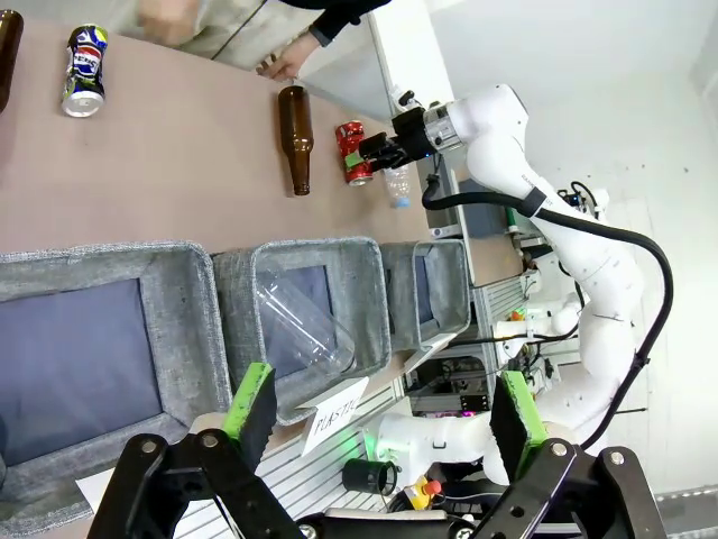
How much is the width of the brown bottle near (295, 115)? 5.3 cm.
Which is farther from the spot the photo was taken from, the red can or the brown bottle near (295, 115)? The red can.
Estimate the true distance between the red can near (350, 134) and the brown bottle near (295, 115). 17.5 cm.
